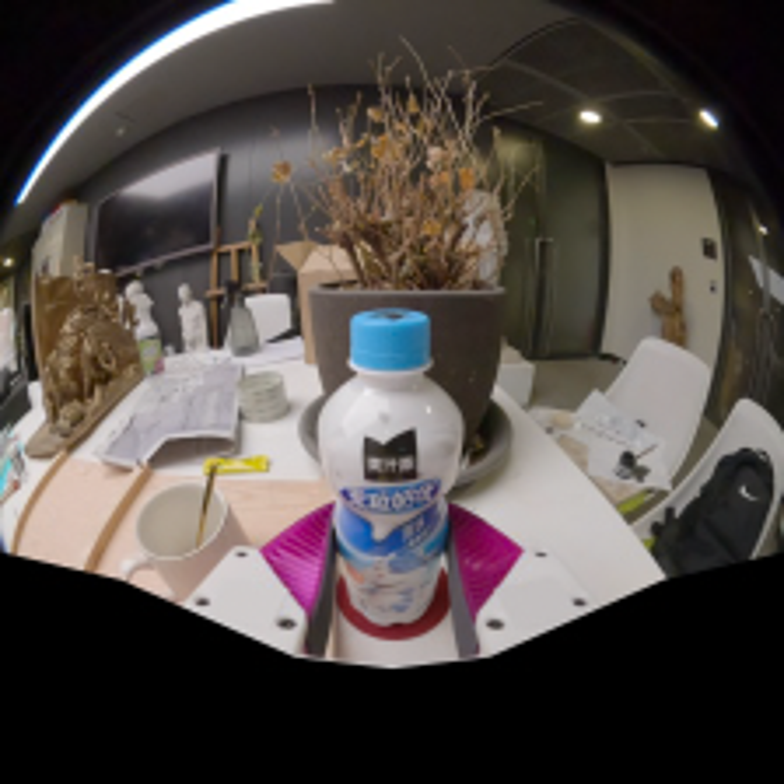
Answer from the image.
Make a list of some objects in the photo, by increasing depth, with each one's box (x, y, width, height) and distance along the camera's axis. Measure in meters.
white mug: [119, 483, 129, 119], 0.178 m
yellow packet: [203, 455, 67, 21], 0.340 m
stacked round container: [238, 371, 49, 53], 0.433 m
cardboard box: [276, 242, 81, 122], 0.614 m
gray glass vase: [228, 280, 31, 77], 0.742 m
white chair: [245, 294, 45, 49], 1.543 m
white plaster bust: [178, 284, 32, 70], 1.835 m

